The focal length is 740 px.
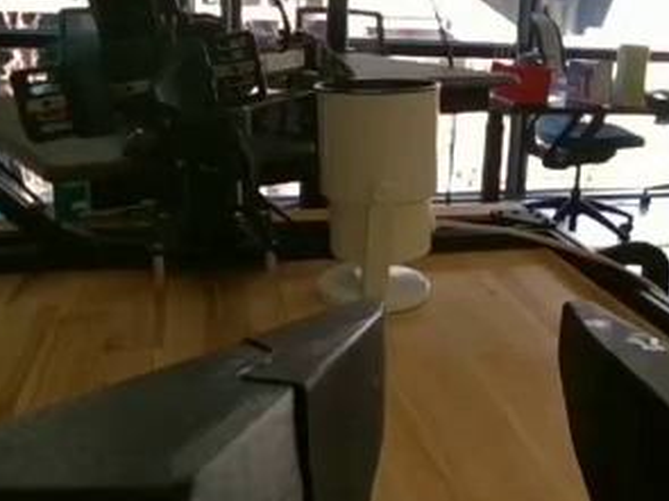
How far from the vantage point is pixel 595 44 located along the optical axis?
3.541m

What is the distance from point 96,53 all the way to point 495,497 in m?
0.428

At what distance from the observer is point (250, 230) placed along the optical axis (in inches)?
30.30

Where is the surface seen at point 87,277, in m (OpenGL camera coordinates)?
(-0.228, -0.024, -0.716)

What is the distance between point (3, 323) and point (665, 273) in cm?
59.9

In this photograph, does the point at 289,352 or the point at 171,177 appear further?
the point at 171,177

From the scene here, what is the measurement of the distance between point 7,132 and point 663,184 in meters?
3.405

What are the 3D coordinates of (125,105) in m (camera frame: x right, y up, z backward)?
(-0.157, 0.111, -0.572)

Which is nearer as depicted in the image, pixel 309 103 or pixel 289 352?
pixel 289 352

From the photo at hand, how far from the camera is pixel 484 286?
708 mm

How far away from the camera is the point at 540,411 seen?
19.41 inches

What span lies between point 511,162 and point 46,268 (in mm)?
2820

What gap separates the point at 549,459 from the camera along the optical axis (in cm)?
44.3

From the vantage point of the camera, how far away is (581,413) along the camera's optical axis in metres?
0.093

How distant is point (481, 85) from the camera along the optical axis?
46.47 inches

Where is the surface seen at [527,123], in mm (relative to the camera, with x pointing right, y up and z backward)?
(829, 544, -3057)

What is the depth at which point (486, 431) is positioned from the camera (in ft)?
1.553

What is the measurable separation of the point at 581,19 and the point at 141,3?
3.390 metres

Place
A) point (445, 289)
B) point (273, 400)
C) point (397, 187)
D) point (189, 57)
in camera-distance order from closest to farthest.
point (273, 400), point (189, 57), point (397, 187), point (445, 289)

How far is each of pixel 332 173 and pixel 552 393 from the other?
25.5cm

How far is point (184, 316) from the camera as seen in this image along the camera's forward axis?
63.9 cm

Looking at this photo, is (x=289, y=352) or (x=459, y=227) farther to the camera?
(x=459, y=227)

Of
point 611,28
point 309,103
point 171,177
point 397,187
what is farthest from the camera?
point 611,28
